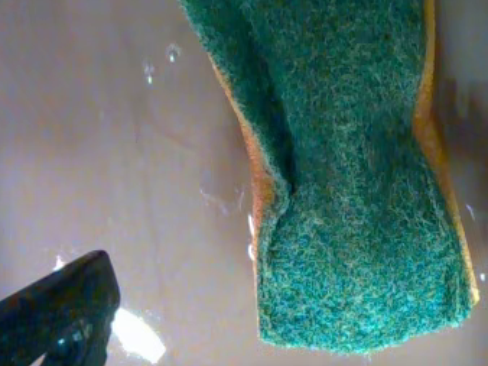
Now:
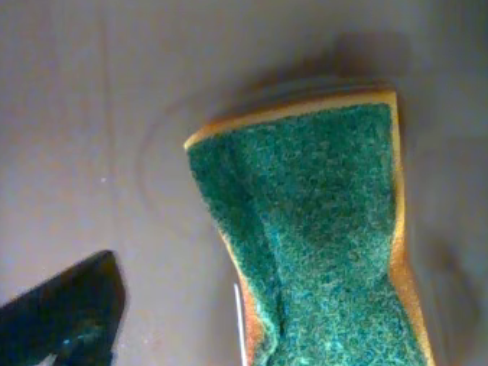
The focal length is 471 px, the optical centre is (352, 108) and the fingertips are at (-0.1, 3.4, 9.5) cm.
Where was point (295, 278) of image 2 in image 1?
[306, 125]
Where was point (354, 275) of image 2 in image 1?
[375, 121]
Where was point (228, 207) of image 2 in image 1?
[224, 37]
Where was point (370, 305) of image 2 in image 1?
[393, 159]
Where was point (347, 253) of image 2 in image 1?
[368, 90]
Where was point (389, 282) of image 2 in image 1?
[413, 137]
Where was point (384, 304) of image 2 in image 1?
[409, 160]
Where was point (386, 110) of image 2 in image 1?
out of view
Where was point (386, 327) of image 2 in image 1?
[411, 185]
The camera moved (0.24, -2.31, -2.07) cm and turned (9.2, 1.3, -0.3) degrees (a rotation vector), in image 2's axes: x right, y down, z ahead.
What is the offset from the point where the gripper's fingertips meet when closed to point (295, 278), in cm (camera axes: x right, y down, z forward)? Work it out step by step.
Same point in image 1: (306, 125)
Lens distortion: small
With the camera's turn undone = (306, 125) rotated by (-9.2, -1.3, 0.3) degrees = (294, 202)
Parallax in y = 202 - 278 = -76 px
Pixels from centre = 202 - 108 = 94 px
Depth = (focal length · move down - pixels from centre · move ahead) / parallax = (471 · (-2.31) - 94 · (-2.07)) / (-76) = (-1088.01 - (-194.58)) / (-76) = -893.43 / (-76) = 11.8 cm
Right of the camera = (x - centre x) · depth / focal length = (295 - 352) · 11.8 / 471 = -1.4 cm
Down from the camera = (y - centre y) · depth / focal length = (278 - 108) · 11.8 / 471 = 4.3 cm
From the fingertips = (right, down, depth) - fingertips = (-1.4, 4.3, 11.8) - (-0.1, 3.4, 9.5) = (-1.3, 0.9, 2.3) cm
Between the fingers? no
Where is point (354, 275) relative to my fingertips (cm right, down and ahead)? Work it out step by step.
Same point in image 1: (375, 121)
Lens distortion: small
With the camera's turn undone = (375, 121) rotated by (-9.2, -1.3, 0.3) degrees = (364, 198)
Parallax in y = 198 - 275 = -77 px
Pixels from centre = 198 - 108 = 90 px
Depth = (focal length · move down - pixels from centre · move ahead) / parallax = (471 · (-2.31) - 90 · (-2.07)) / (-77) = (-1088.01 - (-186.3)) / (-77) = -901.71 / (-77) = 11.7 cm
Right of the camera = (x - centre x) · depth / focal length = (354 - 352) · 11.7 / 471 = 0.0 cm
Down from the camera = (y - centre y) · depth / focal length = (275 - 108) · 11.7 / 471 = 4.1 cm
From the fingertips = (right, down, depth) - fingertips = (0.0, 4.1, 11.7) - (-0.1, 3.4, 9.5) = (0.1, 0.7, 2.2) cm
Between the fingers? no
